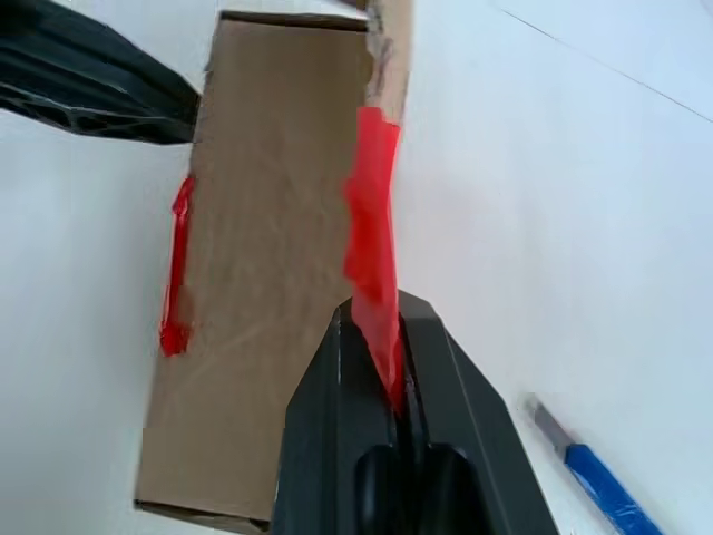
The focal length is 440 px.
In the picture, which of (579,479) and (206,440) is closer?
(206,440)

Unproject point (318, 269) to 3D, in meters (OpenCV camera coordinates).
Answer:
(-0.009, 0.001, 0.118)

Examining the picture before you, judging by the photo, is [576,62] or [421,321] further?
[576,62]

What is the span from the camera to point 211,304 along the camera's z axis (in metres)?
0.118

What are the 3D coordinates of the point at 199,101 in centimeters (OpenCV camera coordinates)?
(-4.7, -5.1, 13.7)

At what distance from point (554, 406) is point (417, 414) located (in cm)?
17.5

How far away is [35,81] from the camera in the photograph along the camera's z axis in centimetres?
11.6

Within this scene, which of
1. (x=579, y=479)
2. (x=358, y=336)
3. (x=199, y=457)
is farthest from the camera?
(x=579, y=479)

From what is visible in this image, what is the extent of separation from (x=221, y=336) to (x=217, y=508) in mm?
41

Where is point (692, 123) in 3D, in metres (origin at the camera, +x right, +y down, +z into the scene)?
(0.193, -0.081, 0.244)

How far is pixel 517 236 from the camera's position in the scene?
22.6 centimetres

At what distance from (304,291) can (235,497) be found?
0.171ft

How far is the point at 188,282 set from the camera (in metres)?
0.120

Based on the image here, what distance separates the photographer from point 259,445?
10.6 cm

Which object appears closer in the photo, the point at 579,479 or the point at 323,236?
the point at 323,236

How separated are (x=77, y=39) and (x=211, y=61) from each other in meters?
0.035

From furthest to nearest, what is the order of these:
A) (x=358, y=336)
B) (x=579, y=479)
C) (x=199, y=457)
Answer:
(x=579, y=479)
(x=199, y=457)
(x=358, y=336)

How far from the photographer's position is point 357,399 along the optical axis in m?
0.061

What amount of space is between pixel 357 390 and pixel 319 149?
0.272 feet

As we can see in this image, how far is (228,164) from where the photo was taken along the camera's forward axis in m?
0.127

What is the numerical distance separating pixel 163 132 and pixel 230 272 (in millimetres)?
57

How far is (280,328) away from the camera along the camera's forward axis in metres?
0.115

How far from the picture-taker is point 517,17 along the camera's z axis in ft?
0.834
